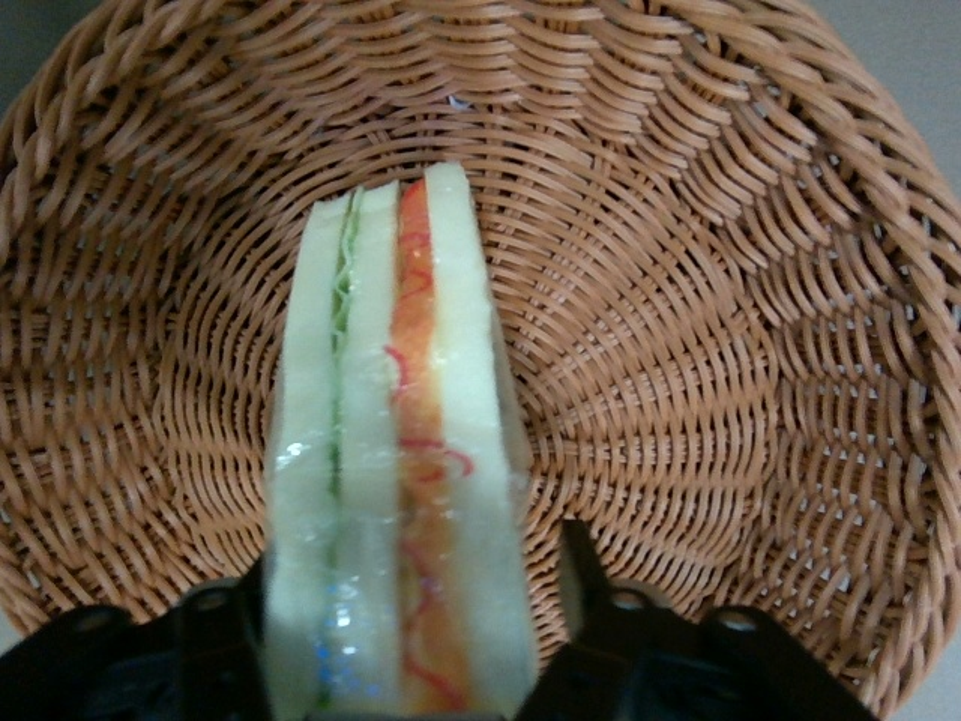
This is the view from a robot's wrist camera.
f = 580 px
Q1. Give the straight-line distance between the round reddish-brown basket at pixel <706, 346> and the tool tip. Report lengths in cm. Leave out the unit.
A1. 10.3

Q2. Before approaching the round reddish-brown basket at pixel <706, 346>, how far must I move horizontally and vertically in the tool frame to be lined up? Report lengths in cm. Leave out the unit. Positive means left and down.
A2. (-8.2, -5.5)

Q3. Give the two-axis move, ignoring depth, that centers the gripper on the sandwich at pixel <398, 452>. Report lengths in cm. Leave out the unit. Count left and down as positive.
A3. (0.6, -4.2)

